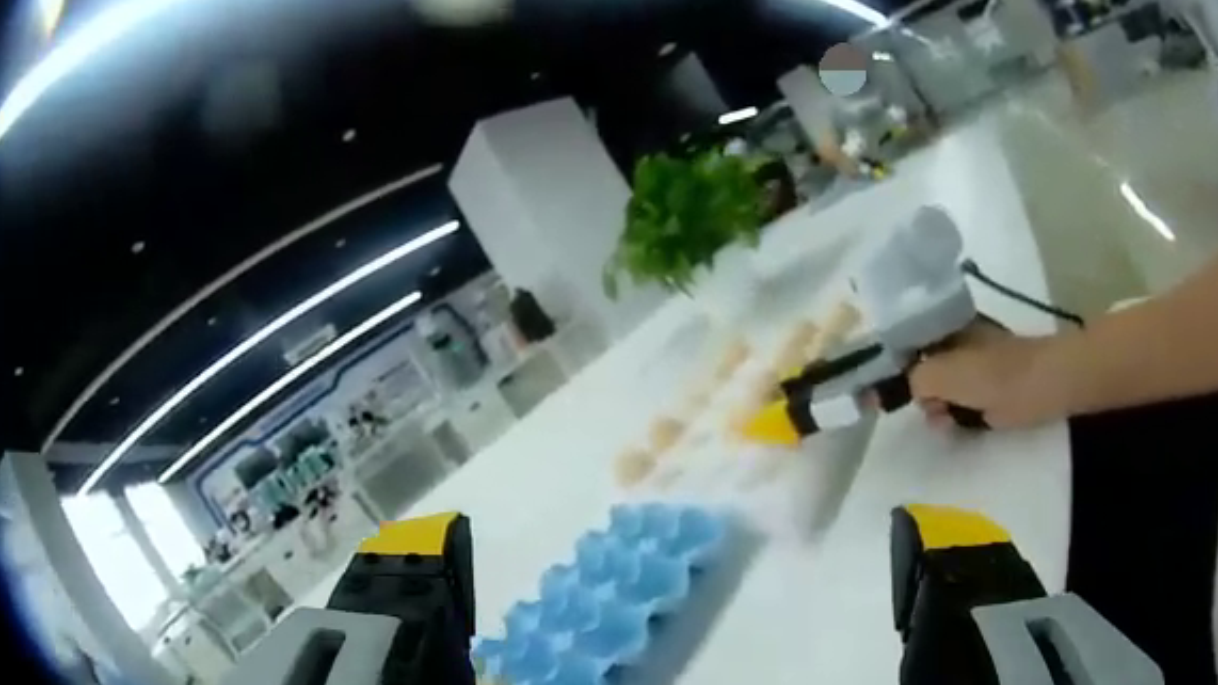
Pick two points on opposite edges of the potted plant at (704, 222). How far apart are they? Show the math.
Real size ≈ 27.6 cm
Edge pixels: (623, 226), (761, 220)
Size in the image = sqrt((761 - 623)^2 + (226 - 220)^2) = 138 px
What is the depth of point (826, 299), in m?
0.68
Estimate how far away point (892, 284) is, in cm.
24.8
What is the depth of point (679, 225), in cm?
78.4
